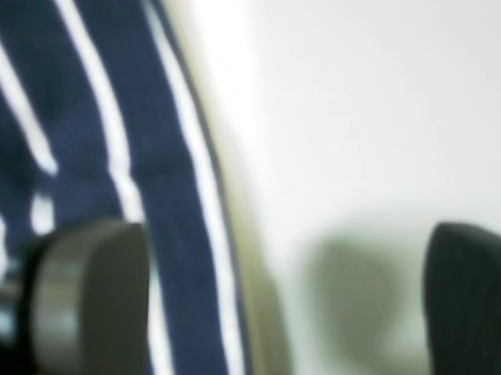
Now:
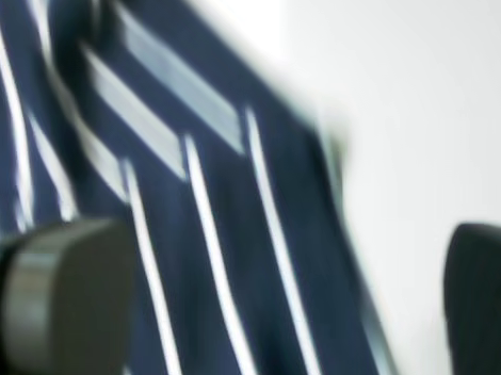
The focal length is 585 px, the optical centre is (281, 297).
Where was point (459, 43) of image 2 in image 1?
out of view
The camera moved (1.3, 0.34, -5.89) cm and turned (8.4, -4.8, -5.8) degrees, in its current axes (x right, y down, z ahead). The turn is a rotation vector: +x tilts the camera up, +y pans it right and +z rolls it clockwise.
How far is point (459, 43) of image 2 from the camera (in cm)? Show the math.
In image 1: out of view, so can't triangulate
Depth ≈ 22.8 cm
